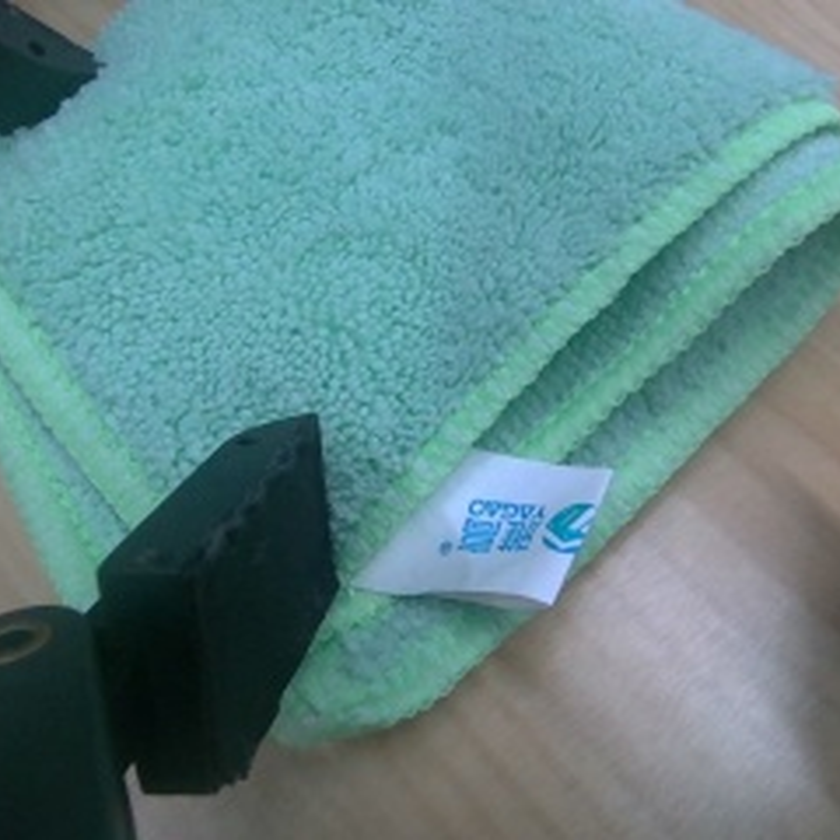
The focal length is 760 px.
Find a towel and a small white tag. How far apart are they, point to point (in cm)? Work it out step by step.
Towel: pixel (467, 225), depth ≈ 9.5 cm
Small white tag: pixel (484, 551), depth ≈ 8.5 cm
Offset in the image plane ≈ 3.9 cm
Depth offset = 9.5 − 8.5 = 1.0 cm
Straight-line distance = √(offset in the image plane² + depth offset²) = √(3.9² + 1.0²) = 4.0 cm
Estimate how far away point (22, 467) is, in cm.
9.6
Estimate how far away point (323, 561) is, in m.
0.082
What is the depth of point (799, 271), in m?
0.104
